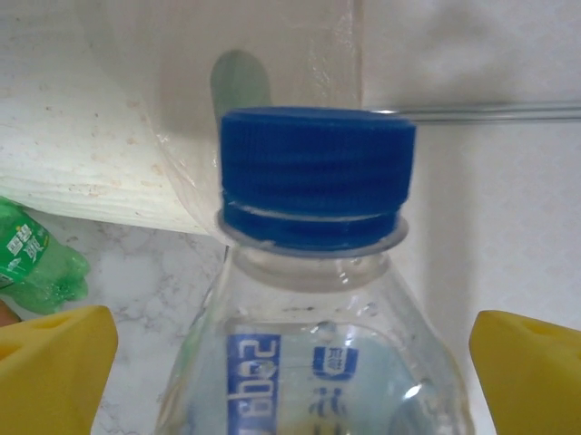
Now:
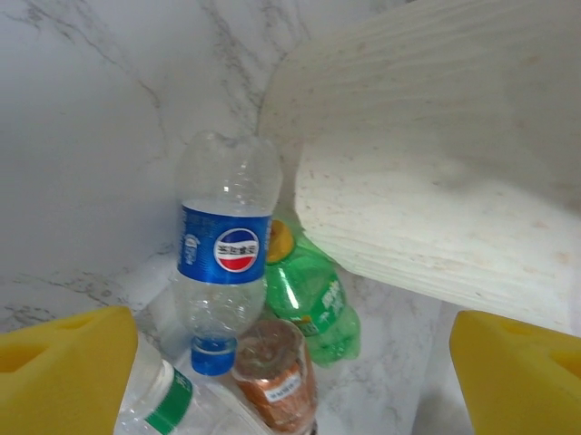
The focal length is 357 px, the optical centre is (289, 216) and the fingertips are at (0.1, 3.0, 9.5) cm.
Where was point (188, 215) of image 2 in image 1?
out of view
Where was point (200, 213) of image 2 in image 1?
out of view
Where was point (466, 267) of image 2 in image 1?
[110, 190]
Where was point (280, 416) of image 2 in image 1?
out of view
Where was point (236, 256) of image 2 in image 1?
out of view
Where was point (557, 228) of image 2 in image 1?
[143, 144]
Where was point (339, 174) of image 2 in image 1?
out of view
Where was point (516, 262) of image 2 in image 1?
[134, 178]
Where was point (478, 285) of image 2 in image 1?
[130, 205]
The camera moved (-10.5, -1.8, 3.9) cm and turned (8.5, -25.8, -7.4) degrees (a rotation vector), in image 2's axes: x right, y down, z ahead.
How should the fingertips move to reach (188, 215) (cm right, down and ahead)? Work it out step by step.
In image 1: out of view, so can't triangulate
Estimated depth ≈ 20.8 cm
Right of the camera = (x - centre x) · depth / focal length = (188 - 289) · 20.8 / 357 = -5.9 cm
Down from the camera = (y - centre y) · depth / focal length = (215 - 216) · 20.8 / 357 = -0.1 cm
From the fingertips = (right, down, depth) - fingertips = (-5.9, -0.1, 20.8) - (0.1, 3.0, 9.5) = (-6.0, -3.1, 11.3) cm
If I closed now, would that point be between the fingertips? no
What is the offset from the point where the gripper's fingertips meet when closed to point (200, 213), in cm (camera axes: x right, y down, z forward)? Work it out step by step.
In image 1: out of view, so can't triangulate
Estimated depth ≈ 20.3 cm
Right of the camera = (x - centre x) · depth / focal length = (200 - 289) · 20.3 / 357 = -5.1 cm
Down from the camera = (y - centre y) · depth / focal length = (213 - 216) · 20.3 / 357 = -0.2 cm
From the fingertips = (right, down, depth) - fingertips = (-5.1, -0.2, 20.3) - (0.1, 3.0, 9.5) = (-5.2, -3.2, 10.8) cm
If I closed now, would that point be between the fingertips? no
